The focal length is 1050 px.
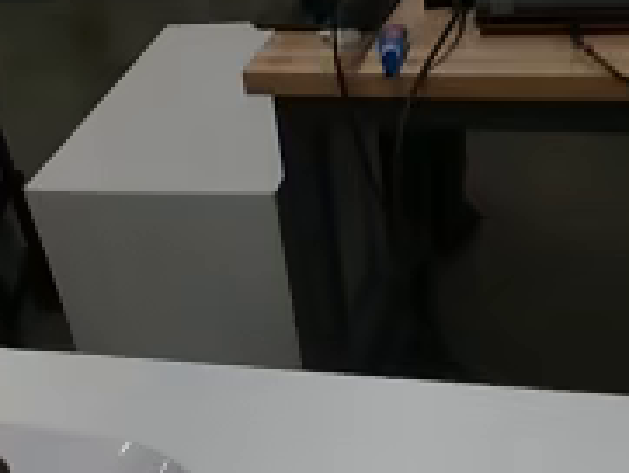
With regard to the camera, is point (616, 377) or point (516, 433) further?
point (616, 377)

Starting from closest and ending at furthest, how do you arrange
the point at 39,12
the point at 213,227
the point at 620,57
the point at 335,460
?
the point at 335,460, the point at 620,57, the point at 213,227, the point at 39,12

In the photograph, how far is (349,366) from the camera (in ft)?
4.955

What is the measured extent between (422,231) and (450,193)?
0.907 feet

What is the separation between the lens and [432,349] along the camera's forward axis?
1.776 metres

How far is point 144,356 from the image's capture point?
1.627 meters

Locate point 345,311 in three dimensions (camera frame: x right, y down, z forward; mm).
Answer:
(43, 103, 1446)

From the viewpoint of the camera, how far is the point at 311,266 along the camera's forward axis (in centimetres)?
138.9

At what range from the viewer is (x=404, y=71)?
1.157 metres

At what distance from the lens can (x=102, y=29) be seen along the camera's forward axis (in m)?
3.354

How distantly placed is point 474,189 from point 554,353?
1.834 ft

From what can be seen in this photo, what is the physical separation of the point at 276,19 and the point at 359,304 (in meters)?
0.492

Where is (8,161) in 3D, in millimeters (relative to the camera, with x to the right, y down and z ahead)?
(-633, -154, 2196)

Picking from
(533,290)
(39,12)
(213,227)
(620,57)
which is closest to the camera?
(620,57)

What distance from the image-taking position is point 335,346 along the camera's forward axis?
146.1 centimetres

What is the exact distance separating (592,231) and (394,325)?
1.852 feet

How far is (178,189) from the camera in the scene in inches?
56.86

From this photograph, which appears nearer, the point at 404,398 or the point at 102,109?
the point at 404,398

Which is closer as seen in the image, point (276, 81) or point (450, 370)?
point (276, 81)

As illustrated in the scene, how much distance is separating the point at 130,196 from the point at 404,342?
581 mm

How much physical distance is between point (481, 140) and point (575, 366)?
31.34 inches

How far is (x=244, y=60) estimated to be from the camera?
1750mm

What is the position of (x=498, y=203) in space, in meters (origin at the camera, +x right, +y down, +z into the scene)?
(0.389, -0.069, 2.249)
